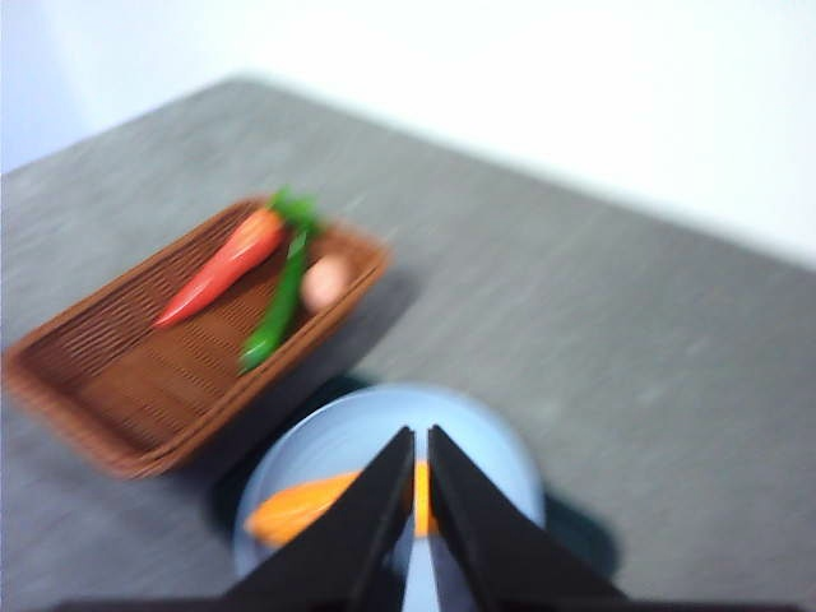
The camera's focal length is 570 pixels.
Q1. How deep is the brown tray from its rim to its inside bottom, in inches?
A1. 2 inches.

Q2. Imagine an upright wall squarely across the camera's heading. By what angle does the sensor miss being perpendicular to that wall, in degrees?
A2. 47 degrees.

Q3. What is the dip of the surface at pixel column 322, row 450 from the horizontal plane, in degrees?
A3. 32 degrees.

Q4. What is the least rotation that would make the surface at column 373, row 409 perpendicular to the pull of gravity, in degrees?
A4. 51 degrees.

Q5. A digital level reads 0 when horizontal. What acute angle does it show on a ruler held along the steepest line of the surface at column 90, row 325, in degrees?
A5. 79 degrees.

